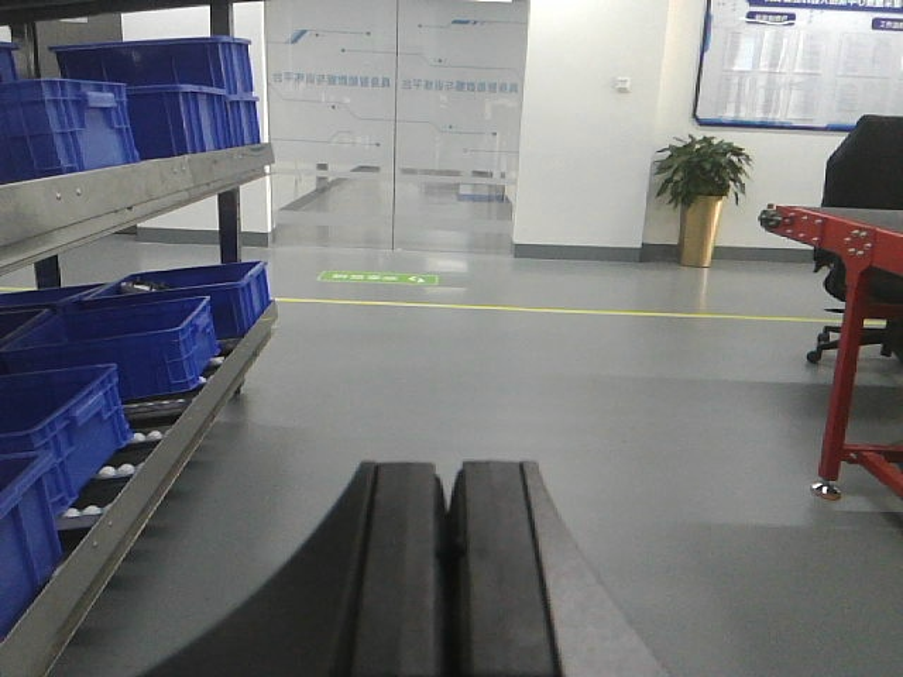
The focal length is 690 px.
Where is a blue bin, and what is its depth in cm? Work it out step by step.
Location: (30, 542)
Opposite edges: (31, 454), (31, 602)
Apparent span = 602 - 454 = 148 px
Physical span ≈ 19.7 cm
Distance = focal length · physical span / apparent span = 690 · 19.7 / 148 = 91.8 cm
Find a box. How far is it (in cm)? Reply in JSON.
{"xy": [217, 59], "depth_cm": 186.2}
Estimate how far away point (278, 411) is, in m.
2.360
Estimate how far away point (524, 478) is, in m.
0.107
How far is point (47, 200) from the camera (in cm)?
90.7
